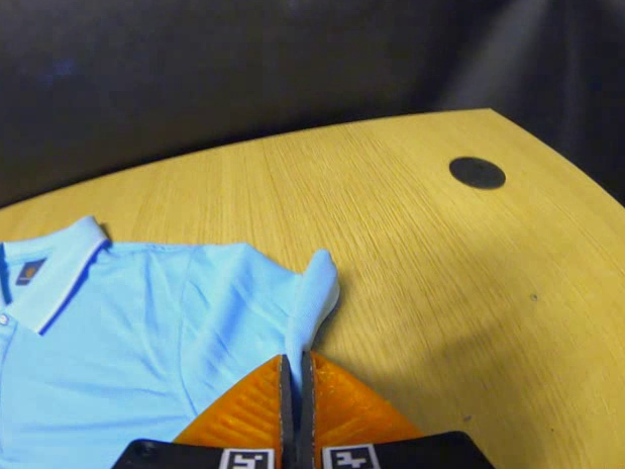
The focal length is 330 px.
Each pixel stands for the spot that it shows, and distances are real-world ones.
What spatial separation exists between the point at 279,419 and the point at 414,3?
43.6cm

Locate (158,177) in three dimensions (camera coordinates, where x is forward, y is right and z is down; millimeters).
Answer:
(306, -161, -67)

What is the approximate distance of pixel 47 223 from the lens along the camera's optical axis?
262 millimetres

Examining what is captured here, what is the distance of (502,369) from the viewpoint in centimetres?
14.1

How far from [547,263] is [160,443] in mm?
247

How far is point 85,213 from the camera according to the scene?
270 millimetres

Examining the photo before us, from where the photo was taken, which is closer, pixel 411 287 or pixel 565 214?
pixel 411 287

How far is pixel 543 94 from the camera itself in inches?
16.48

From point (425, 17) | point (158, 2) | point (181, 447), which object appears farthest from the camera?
point (425, 17)

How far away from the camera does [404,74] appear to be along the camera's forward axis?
1.142ft

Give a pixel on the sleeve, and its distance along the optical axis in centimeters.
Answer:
[310,303], 16.4 centimeters

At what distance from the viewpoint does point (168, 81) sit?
10.59 inches

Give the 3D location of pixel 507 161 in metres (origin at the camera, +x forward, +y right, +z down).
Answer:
(0.284, 0.204, -0.083)

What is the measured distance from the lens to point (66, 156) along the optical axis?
0.926 feet

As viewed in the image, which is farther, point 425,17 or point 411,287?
point 425,17

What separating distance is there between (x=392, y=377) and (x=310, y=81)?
0.33 metres

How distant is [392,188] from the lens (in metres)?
0.26

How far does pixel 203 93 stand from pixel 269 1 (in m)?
0.13
